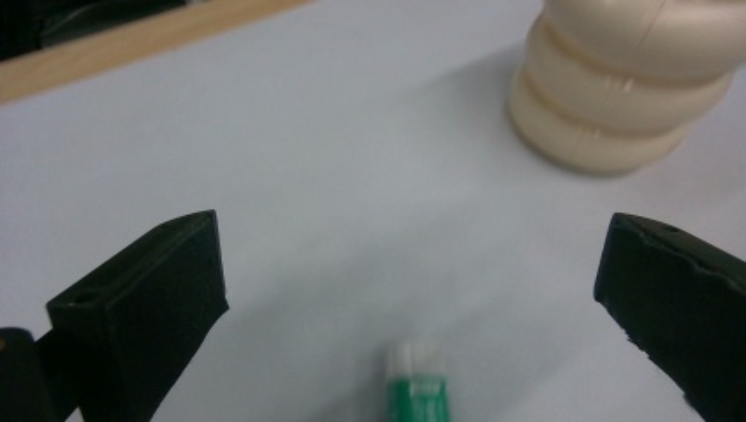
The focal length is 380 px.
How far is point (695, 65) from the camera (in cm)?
16.0
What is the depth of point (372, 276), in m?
0.193
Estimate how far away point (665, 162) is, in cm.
23.1
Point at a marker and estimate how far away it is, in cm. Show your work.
Location: (417, 389)
Endpoints: (386, 381), (446, 381)
Apparent span = 446 - 386 = 60 px
True span ≈ 2.3 cm
Distance = focal length * true span / apparent span = 380 * 2.3 / 60 = 14.6 cm
